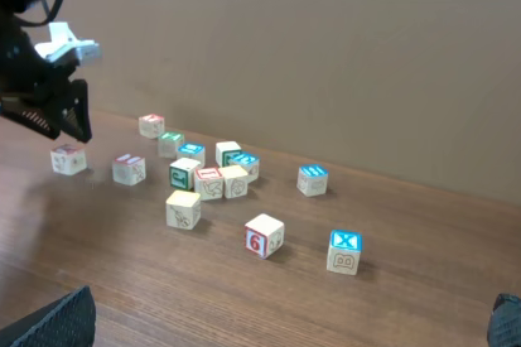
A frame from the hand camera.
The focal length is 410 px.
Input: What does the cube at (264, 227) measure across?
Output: Approx. 37 mm
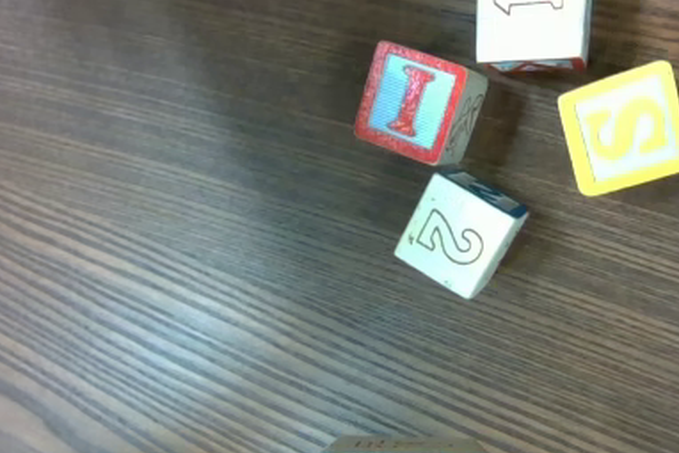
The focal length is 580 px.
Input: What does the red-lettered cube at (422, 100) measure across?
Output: Approx. 35 mm
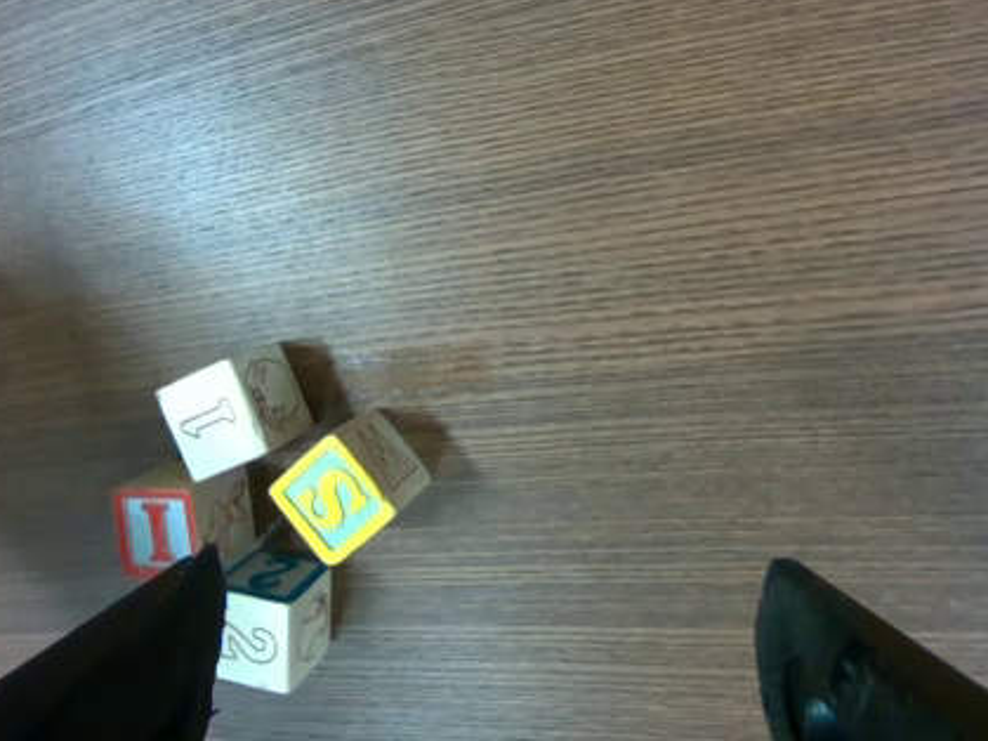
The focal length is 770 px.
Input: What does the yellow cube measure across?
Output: Approx. 39 mm
